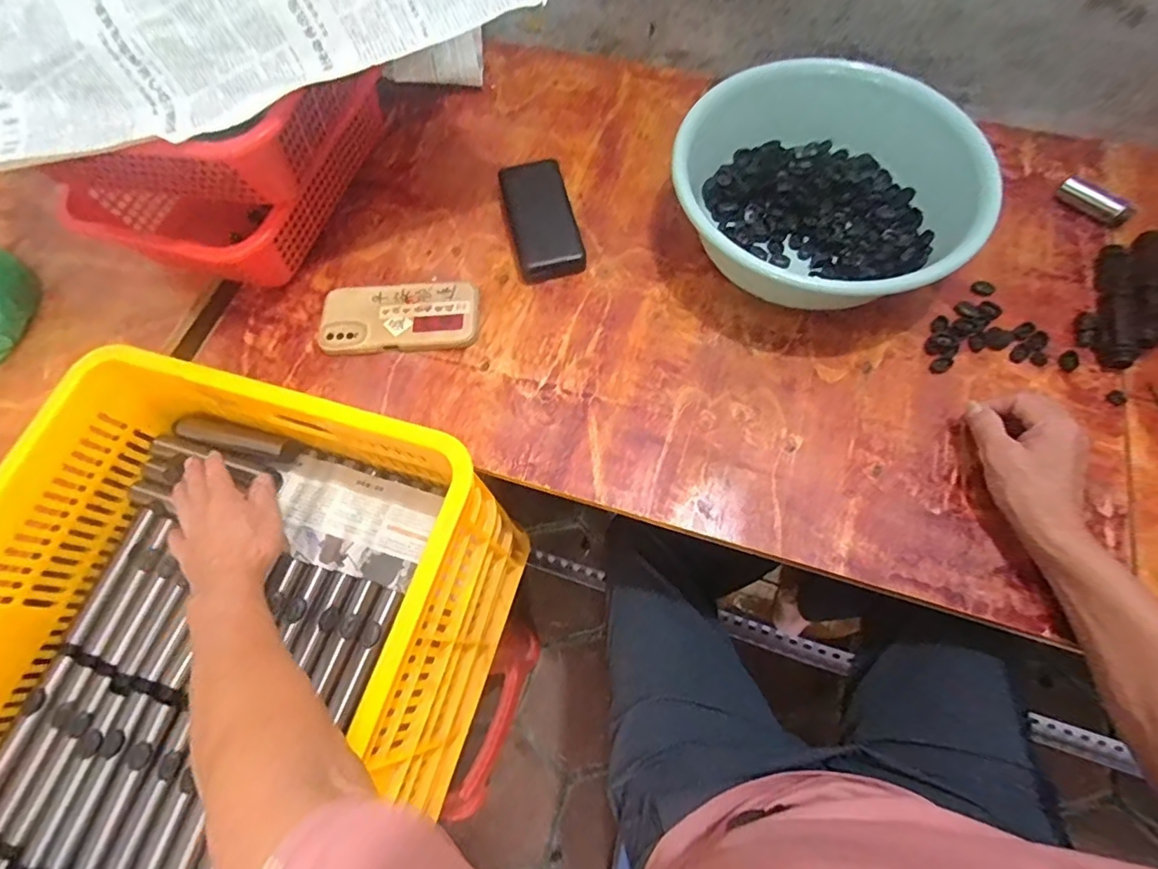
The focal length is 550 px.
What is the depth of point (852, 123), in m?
0.519
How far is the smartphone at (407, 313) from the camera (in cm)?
58.7
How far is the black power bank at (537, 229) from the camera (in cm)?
62.6
